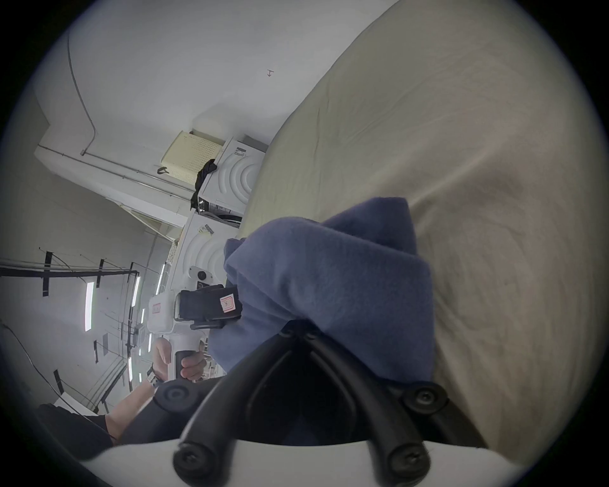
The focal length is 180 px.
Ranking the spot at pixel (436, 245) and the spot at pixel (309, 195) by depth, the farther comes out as the spot at pixel (309, 195).
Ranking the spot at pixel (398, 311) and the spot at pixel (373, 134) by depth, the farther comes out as the spot at pixel (373, 134).
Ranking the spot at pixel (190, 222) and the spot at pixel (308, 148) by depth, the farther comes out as the spot at pixel (190, 222).
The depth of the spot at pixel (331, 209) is 155 mm.
